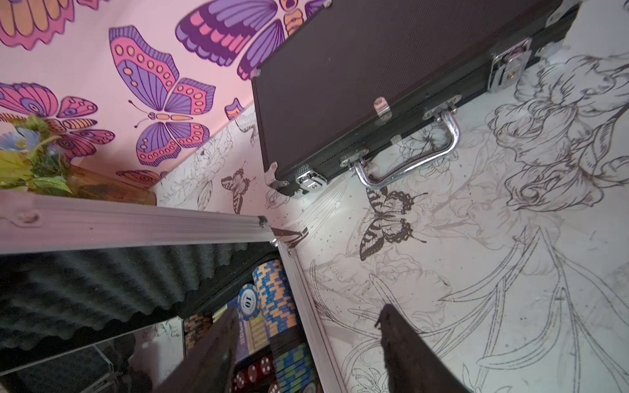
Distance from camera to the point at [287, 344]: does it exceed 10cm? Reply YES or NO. YES.
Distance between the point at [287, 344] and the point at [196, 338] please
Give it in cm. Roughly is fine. Just about 15cm.
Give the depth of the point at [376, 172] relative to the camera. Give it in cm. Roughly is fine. I'd say 26cm.
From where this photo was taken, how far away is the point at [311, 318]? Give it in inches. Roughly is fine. Around 9in.
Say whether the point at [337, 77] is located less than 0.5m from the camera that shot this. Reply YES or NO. YES.
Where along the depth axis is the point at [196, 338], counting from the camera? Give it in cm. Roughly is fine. 29cm from the camera.
